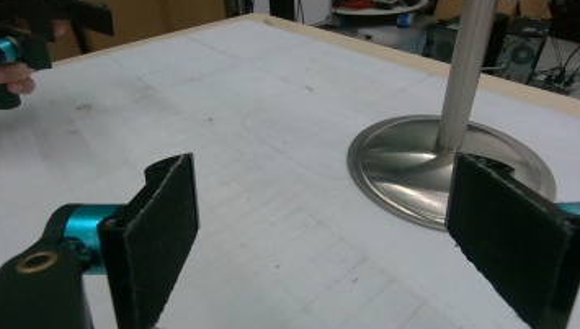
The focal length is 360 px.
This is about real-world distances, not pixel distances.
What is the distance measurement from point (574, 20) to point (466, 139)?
107.79 inches

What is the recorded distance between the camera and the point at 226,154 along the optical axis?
12.01 inches

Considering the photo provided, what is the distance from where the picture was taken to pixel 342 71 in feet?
1.45

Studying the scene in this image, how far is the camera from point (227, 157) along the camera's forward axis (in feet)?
0.98

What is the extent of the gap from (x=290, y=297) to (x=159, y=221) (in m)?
0.13

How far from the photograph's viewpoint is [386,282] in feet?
0.64

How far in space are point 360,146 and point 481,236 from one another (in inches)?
8.39

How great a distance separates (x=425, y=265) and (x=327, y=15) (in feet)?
8.80

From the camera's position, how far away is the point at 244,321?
18.1 cm

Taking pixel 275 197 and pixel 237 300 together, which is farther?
pixel 275 197

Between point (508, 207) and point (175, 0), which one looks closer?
point (508, 207)

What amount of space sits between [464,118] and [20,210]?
32.9cm

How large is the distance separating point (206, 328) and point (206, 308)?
0.036 feet

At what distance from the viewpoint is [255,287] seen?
197mm

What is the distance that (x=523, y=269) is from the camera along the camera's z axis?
0.07 metres

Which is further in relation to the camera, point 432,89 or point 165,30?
point 165,30

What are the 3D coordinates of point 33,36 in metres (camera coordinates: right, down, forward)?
(-0.187, -0.093, 0.254)

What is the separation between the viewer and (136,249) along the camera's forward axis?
67 mm

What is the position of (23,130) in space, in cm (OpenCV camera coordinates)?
(-27.6, -3.6, 36.1)

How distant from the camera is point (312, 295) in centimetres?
19.1

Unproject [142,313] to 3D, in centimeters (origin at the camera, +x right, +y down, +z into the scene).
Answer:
(-2.9, 2.9, 6.9)

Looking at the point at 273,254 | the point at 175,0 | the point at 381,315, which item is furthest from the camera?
the point at 175,0

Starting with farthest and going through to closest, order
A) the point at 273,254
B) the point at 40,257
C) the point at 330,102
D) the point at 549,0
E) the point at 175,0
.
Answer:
the point at 549,0
the point at 175,0
the point at 330,102
the point at 273,254
the point at 40,257
